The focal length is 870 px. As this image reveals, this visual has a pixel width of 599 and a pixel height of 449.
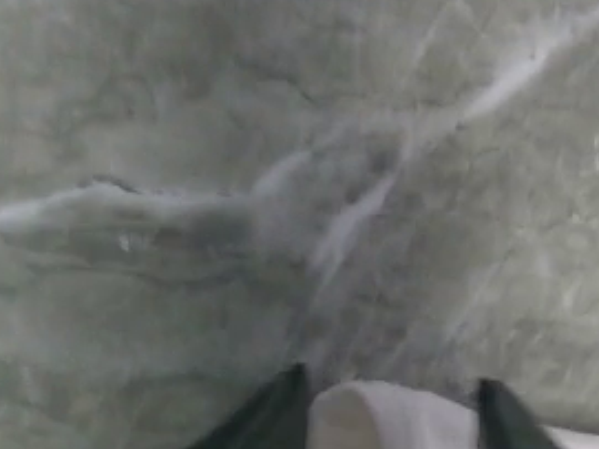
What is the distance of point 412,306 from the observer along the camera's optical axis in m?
0.163

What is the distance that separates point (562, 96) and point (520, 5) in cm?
1.9

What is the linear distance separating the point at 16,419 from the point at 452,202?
0.085 metres

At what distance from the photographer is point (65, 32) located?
0.140m

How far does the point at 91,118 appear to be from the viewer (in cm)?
14.3

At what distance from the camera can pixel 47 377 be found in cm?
15.0

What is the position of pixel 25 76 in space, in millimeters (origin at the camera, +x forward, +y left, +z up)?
(139, 41, 22)

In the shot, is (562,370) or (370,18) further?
(562,370)

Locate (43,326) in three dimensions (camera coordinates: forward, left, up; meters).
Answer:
(0.148, 0.041, -0.017)

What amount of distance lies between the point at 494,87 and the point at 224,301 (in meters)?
0.062

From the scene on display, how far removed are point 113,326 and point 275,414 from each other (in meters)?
0.041

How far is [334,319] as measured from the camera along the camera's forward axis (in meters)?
0.160

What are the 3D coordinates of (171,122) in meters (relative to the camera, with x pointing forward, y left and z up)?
(0.146, 0.020, 0.016)

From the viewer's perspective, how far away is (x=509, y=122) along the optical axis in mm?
160

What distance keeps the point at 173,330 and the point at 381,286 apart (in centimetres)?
3.8

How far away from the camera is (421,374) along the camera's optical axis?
16.7 cm

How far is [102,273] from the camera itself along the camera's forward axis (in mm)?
148

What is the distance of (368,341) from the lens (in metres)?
0.163

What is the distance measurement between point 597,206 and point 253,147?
0.232 feet

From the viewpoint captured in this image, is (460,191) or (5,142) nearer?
(5,142)
